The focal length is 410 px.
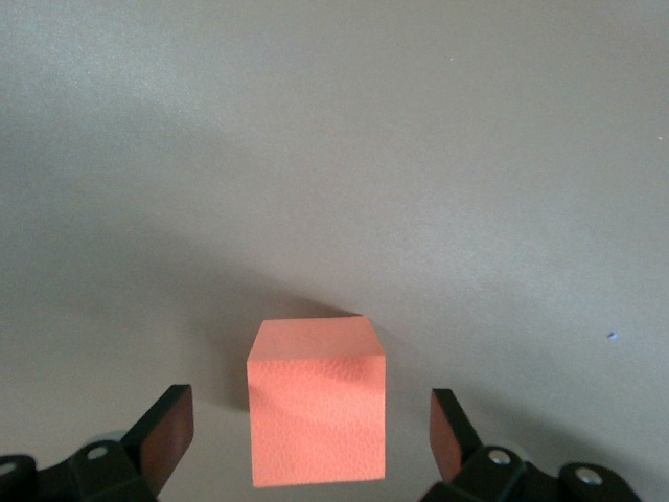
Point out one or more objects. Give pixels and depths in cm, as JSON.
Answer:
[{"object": "loose orange cube", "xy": [317, 414], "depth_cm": 17.7}]

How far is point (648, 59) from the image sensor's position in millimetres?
230

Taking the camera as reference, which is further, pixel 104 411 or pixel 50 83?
pixel 104 411

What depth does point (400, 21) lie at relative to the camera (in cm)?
21.7

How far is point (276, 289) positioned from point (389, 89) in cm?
12.7

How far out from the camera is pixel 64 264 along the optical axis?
0.713 feet

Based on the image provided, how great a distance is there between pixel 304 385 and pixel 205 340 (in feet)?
0.269

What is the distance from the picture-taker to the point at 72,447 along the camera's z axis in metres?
0.230

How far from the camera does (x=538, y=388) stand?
250 mm

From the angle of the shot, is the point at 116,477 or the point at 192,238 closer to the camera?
the point at 116,477

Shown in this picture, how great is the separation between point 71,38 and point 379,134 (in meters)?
0.166

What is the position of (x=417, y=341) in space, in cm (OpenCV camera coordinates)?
(4.7, 5.1, 24.0)

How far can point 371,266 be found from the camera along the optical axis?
23.2 cm

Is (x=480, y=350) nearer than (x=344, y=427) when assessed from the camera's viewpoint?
No

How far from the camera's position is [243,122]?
0.216 m

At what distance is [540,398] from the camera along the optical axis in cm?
25.1

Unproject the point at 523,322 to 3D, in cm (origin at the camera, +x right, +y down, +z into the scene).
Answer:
(11.2, 4.1, 24.4)

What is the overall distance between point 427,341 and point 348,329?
5.7cm
